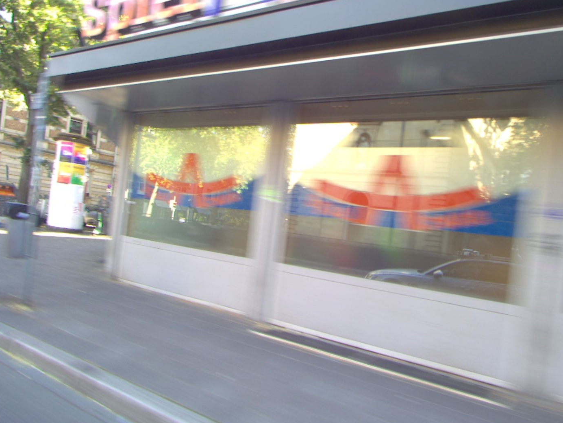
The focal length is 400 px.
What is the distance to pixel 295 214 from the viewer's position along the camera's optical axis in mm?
5392

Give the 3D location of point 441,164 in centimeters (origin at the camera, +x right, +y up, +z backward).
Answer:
(179, 50, -445)

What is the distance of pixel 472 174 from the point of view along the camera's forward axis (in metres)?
4.26

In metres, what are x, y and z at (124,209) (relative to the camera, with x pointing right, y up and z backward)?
(-2.81, 0.03, -7.30)

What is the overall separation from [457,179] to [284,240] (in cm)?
233

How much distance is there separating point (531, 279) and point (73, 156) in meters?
18.2

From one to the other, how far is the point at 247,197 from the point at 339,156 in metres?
1.49

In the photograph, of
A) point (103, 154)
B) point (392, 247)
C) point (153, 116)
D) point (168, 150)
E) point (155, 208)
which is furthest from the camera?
point (103, 154)

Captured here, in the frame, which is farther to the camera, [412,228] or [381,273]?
[381,273]

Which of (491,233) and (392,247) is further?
(392,247)

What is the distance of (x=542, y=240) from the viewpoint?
3.76 meters

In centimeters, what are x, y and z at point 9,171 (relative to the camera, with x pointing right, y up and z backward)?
(-1961, 273, -2988)

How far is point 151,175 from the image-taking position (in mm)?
7009

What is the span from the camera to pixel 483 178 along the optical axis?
421 centimetres

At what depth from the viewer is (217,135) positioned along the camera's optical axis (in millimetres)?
6248

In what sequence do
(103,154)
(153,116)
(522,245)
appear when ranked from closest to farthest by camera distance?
1. (522,245)
2. (153,116)
3. (103,154)

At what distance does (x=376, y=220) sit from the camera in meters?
4.76

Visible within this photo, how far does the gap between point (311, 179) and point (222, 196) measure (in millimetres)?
1502

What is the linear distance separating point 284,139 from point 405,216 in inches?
75.8

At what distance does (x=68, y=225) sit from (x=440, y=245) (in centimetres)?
1724

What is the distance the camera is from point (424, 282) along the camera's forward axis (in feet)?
14.4

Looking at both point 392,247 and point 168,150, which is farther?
point 168,150

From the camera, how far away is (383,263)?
18.3 ft
